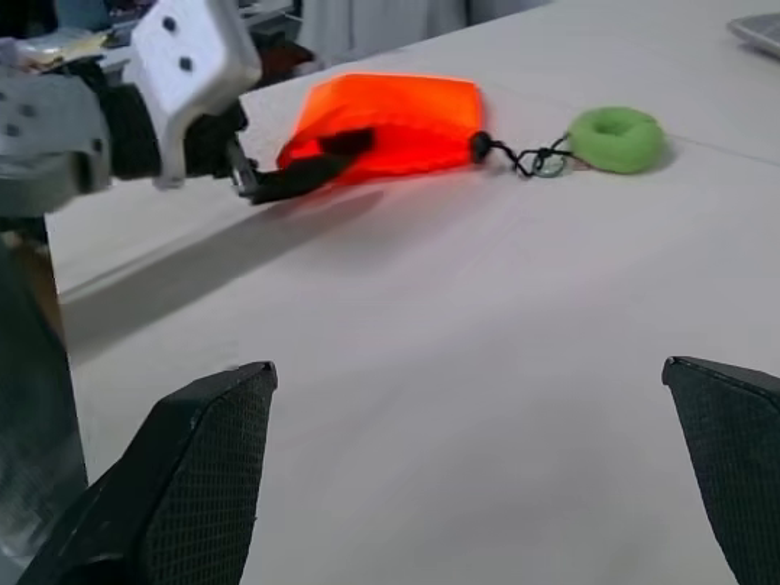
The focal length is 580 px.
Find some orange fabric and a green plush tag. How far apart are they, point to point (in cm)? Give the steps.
Orange fabric: at (426, 119), depth ≈ 39.5 cm
Green plush tag: at (618, 138), depth ≈ 34.8 cm
Difference across the image ≈ 12.0 cm
Depth difference = 39.5 − 34.8 = 4.7 cm
Distance = √(difference across the image² + depth difference²) = √(12.0² + 4.7²) = 12.9 cm
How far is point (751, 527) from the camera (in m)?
0.076
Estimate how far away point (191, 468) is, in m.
0.066
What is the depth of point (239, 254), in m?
0.345
